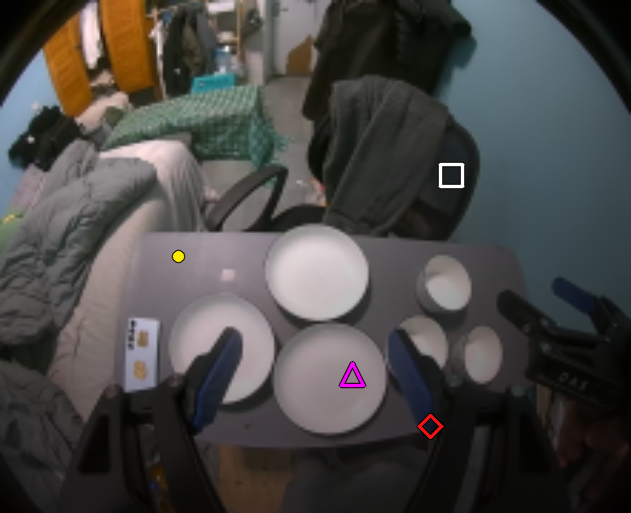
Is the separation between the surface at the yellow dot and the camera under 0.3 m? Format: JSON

{"answer": false}

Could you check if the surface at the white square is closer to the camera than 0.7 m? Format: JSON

{"answer": true}

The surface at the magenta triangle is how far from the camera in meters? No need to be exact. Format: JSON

{"answer_m": 0.36}

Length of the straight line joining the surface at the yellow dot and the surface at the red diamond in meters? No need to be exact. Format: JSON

{"answer_m": 0.48}

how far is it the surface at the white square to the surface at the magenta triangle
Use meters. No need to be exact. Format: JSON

{"answer_m": 0.47}

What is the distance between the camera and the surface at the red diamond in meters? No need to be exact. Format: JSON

{"answer_m": 0.06}

